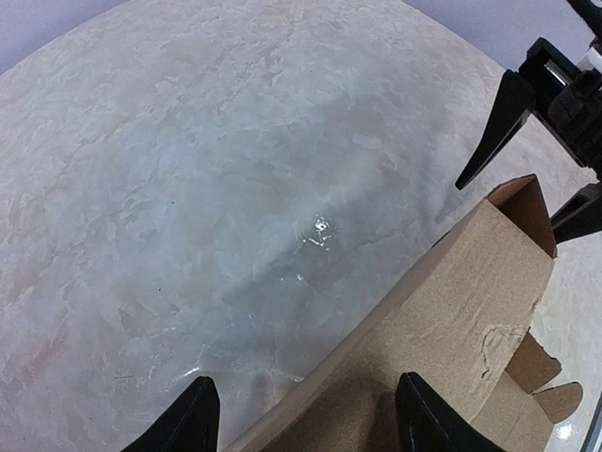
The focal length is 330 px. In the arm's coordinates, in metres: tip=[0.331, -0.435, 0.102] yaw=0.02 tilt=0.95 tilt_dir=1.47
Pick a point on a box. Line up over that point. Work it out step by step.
Box: at (452, 322)
Where the gripper would land: (305, 391)
Offset right in the picture ≈ 0.052 m
Offset up in the picture ≈ 0.020 m
Picture right, in the arm's axes = (cos(yaw), sin(yaw)) = (cos(0.02), sin(0.02)) = (1.000, 0.020)
Picture up, in the arm's axes = (-sin(yaw), cos(yaw)) = (-0.020, 1.000)
Move = offset right × picture right + offset up × picture up = 0.052 × (1.000, 0.020) + 0.020 × (-0.020, 1.000) = (0.052, 0.021) m
New position = tip + move = (0.331, -0.435) + (0.052, 0.021) = (0.383, -0.414) m
Distance to move = √(0.052² + 0.021²) = 0.056 m
Lined up already (within 0.02 m)? 0.056 ≥ 0.02, so no
